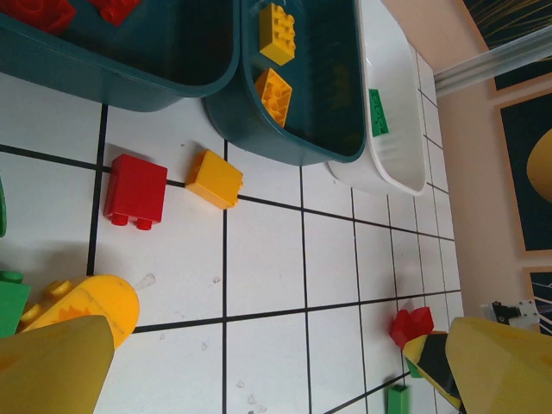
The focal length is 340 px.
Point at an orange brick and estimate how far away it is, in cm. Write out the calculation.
Pixel: (214, 178)
Edge pixels: (191, 165), (238, 193)
Span in the image = √((238 - 191)² + (193 - 165)²) = 55 px
Actual span ≈ 4.3 cm
Depth = focal length × actual span / span in the image = 340 × 4.3 / 55 = 26.6 cm
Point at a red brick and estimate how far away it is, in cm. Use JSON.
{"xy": [134, 191], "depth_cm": 21.2}
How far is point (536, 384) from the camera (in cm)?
6.4
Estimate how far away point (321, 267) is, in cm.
36.0
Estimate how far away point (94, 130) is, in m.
0.21
